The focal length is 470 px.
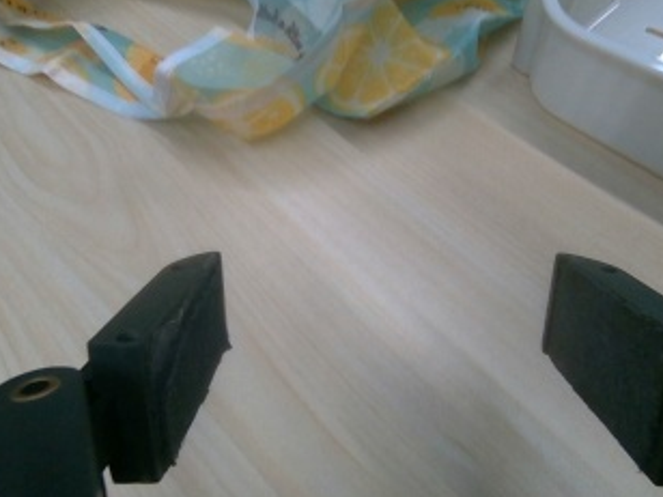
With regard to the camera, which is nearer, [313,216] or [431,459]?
[431,459]

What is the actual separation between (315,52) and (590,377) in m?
0.12

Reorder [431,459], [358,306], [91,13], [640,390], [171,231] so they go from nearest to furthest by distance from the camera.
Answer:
1. [640,390]
2. [431,459]
3. [358,306]
4. [171,231]
5. [91,13]

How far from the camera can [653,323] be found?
0.07m

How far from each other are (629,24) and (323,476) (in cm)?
21.6

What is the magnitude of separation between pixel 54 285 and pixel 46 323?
0.55 inches

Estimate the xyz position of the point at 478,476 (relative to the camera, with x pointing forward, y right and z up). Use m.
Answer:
(0.119, 0.038, -0.059)

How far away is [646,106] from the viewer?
14.1 centimetres

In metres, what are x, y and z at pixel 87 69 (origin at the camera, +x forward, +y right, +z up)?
(0.208, -0.108, 0.079)

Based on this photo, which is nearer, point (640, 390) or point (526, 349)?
point (640, 390)

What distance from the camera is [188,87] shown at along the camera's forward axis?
0.520 feet

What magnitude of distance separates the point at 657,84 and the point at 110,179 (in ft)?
0.61

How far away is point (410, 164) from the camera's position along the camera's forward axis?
170 millimetres

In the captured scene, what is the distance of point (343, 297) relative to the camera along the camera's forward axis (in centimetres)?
14.7

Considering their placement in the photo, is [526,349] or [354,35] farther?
[354,35]

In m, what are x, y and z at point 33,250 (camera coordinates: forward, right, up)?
(0.167, -0.105, -0.001)

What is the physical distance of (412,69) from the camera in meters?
0.17

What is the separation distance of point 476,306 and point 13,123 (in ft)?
0.66

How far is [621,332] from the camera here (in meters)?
0.07

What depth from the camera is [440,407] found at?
0.422 feet

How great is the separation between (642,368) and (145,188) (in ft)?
0.54

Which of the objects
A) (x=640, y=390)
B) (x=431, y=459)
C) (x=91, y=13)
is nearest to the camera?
(x=640, y=390)

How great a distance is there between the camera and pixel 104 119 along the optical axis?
7.74 inches
